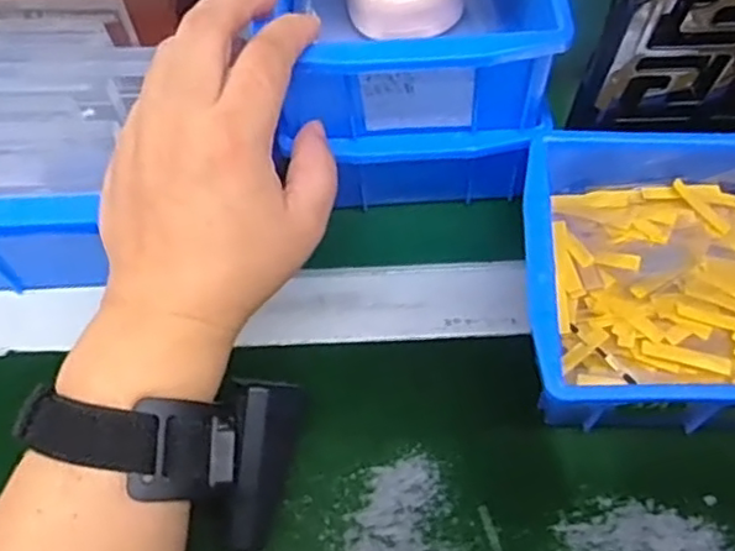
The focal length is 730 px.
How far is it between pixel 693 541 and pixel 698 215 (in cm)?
15.2

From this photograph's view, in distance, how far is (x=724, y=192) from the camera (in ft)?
1.16

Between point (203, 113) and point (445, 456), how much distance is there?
0.601 feet

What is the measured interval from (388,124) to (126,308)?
14.7 centimetres

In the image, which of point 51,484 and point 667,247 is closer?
point 51,484

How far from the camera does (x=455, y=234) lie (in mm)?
427

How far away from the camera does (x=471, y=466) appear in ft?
1.08

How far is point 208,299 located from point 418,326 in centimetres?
12.9

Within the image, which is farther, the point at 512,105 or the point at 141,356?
the point at 512,105

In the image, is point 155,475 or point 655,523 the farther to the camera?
point 655,523

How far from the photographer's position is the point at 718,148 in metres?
0.33

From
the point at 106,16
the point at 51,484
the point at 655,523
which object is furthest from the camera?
the point at 106,16

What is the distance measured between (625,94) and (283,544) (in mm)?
249

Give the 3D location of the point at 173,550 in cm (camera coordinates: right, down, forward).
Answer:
(-6.9, 10.0, 26.4)

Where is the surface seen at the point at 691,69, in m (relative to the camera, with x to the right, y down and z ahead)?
(0.137, -0.086, 0.300)

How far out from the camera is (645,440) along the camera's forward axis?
0.33 m

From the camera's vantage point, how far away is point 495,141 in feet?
1.13

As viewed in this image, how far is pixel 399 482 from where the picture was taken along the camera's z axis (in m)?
0.33

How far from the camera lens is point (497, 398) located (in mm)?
346

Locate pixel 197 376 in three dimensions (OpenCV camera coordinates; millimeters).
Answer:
(-62, 37, 269)

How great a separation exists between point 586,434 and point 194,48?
234 millimetres

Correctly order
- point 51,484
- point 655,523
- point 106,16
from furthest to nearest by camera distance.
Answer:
1. point 106,16
2. point 655,523
3. point 51,484

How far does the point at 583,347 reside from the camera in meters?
0.32
